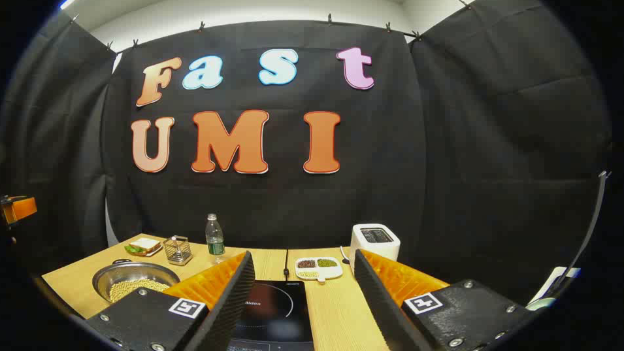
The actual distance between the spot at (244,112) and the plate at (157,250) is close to 31.6 inches.
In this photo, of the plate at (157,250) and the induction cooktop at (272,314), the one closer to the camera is the induction cooktop.
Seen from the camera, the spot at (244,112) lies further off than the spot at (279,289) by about 16.7 inches.
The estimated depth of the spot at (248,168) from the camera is 36.0 inches.
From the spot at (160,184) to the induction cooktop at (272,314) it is 33.7 inches.
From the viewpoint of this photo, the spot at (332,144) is 37.9 inches away.
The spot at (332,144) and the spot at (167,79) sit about 38.1 inches from each other.
